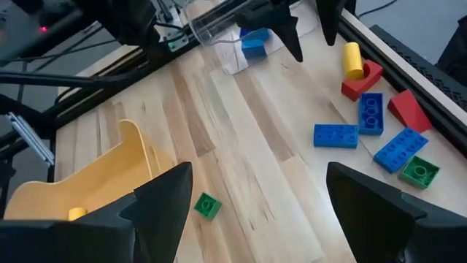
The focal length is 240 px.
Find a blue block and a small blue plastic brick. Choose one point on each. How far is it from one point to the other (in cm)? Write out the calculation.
Blue block: pixel (370, 114), depth ≈ 35.8 cm
Small blue plastic brick: pixel (404, 145), depth ≈ 32.6 cm
Gap in the image plane ≈ 5.5 cm
Depth gap = 35.8 - 32.6 = 3.2 cm
Total distance = √(gap in the image plane² + depth gap²) = √(5.5² + 3.2²) = 6.4 cm
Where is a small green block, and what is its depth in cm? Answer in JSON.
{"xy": [420, 171], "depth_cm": 31.1}
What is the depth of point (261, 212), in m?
0.372
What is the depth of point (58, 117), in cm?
63.8
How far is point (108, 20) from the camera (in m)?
0.825
